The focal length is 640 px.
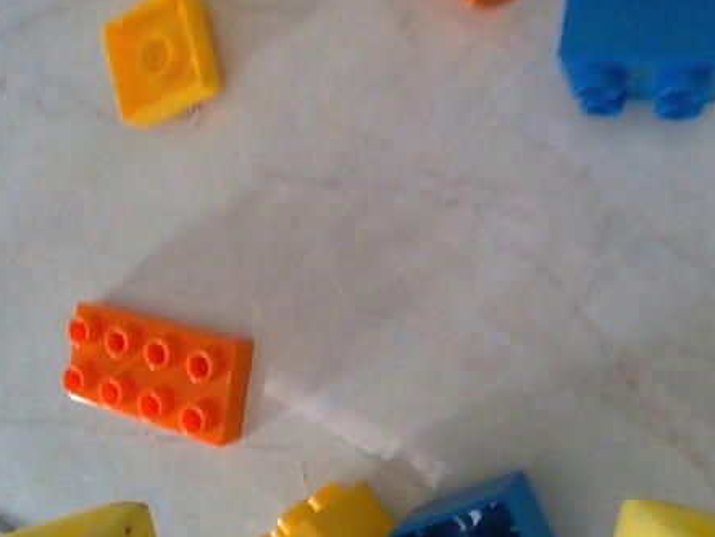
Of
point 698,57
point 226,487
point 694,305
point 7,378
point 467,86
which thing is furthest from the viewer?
point 7,378

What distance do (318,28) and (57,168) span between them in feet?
0.354

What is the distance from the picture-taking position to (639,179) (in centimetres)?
14.7

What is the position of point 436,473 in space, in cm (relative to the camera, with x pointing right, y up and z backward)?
(2.1, -5.5, -16.6)

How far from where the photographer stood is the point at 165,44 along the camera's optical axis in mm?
190

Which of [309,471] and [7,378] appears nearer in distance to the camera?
[309,471]

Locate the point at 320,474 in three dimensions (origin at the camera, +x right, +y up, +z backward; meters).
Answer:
(-0.011, -0.060, -0.180)

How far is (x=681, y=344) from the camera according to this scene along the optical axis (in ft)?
0.467

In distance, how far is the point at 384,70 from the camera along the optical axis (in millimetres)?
174

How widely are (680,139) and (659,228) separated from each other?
2.1cm

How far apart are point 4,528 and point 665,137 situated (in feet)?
0.830

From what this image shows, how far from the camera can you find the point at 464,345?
0.537 feet

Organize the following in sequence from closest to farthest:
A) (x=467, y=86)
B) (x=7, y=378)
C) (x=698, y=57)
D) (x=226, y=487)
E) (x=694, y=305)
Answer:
(x=698, y=57) < (x=694, y=305) < (x=467, y=86) < (x=226, y=487) < (x=7, y=378)

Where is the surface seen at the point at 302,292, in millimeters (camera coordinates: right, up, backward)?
(-16, -7, -183)

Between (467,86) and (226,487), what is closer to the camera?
(467,86)

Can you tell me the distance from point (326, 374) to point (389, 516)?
0.140 ft

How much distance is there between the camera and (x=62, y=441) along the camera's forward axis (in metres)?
0.223

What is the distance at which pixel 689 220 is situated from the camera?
14.2cm

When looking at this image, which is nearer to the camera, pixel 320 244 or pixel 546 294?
pixel 546 294

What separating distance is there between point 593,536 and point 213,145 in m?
0.152

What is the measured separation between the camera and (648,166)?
0.146 metres

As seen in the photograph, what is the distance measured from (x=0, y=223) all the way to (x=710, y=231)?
232 mm

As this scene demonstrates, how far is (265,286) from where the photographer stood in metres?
0.189
